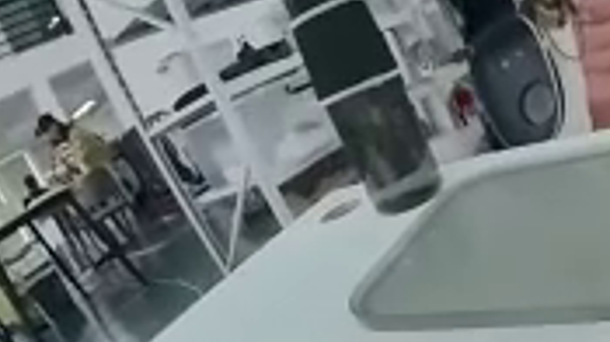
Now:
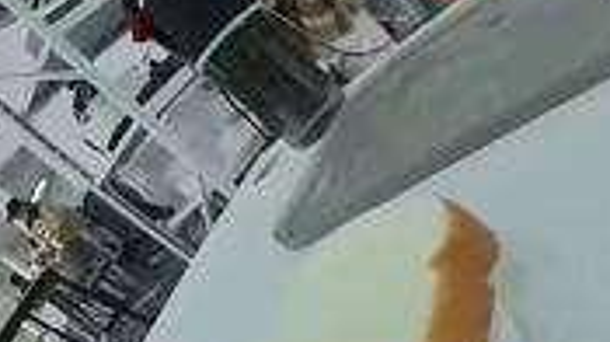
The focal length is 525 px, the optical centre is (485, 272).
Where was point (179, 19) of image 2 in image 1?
[323, 55]
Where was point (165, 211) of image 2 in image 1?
[196, 179]
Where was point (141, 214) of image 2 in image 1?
[174, 173]
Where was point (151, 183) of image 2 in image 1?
[194, 149]
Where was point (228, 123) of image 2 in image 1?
[294, 129]
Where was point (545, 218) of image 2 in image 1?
out of view
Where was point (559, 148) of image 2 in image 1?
out of view
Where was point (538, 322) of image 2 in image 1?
out of view
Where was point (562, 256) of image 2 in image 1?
out of view
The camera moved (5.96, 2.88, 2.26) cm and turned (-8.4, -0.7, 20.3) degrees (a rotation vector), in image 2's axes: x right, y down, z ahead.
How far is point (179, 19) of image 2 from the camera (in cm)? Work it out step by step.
In image 1: (323, 55)
Lens distortion: too large to triangulate
Depth ≈ 43.6 cm
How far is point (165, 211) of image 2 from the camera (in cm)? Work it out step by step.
In image 1: (196, 179)
Lens distortion: too large to triangulate
Depth ≈ 210.2 cm
